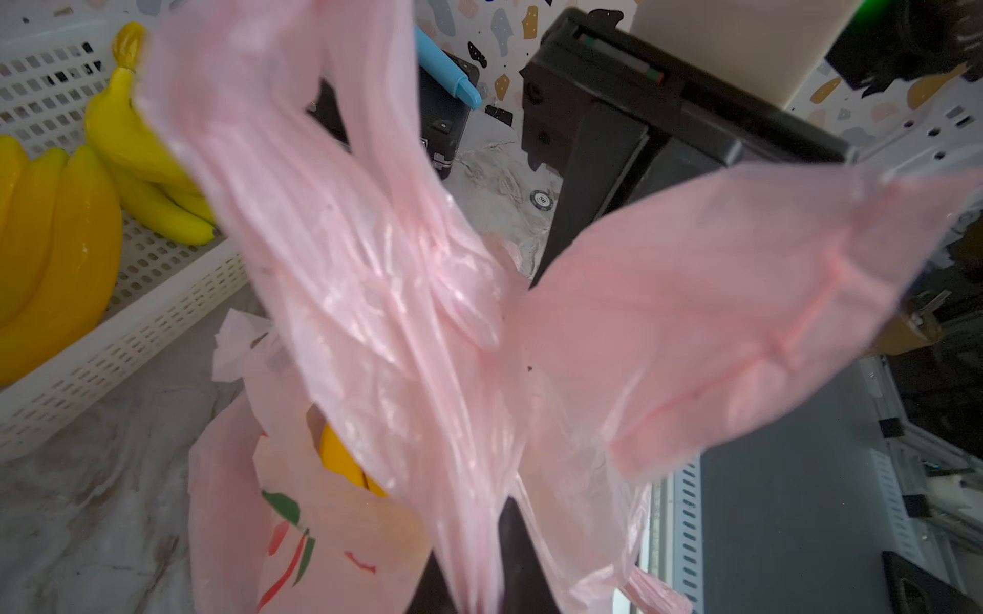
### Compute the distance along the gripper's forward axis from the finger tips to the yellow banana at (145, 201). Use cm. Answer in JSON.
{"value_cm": 26.7}

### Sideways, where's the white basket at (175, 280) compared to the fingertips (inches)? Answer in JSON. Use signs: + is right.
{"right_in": -8.4}

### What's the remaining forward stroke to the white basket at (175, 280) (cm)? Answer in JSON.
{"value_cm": 16.1}

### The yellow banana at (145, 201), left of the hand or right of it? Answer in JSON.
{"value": "left"}

